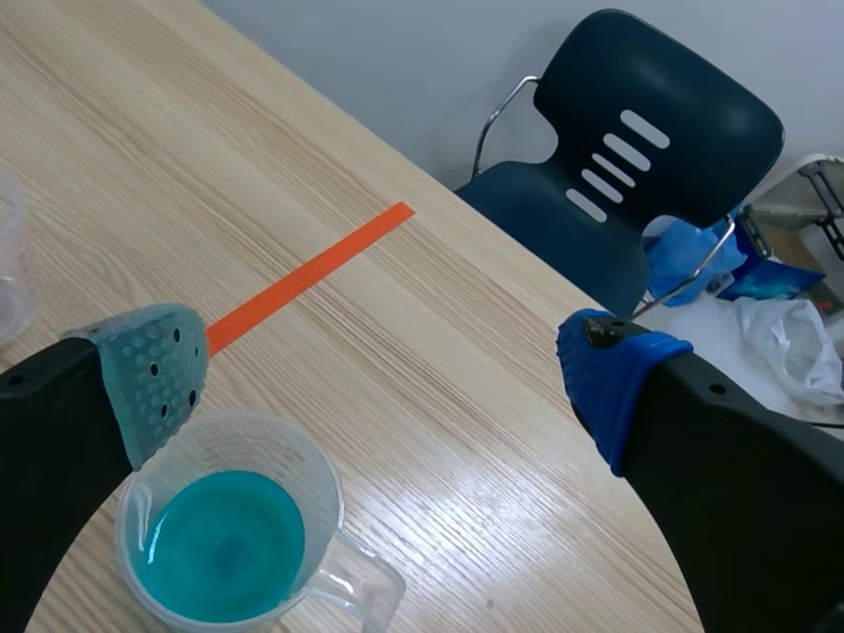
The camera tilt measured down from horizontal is 49 degrees.
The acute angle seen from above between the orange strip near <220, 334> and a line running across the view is 54 degrees.
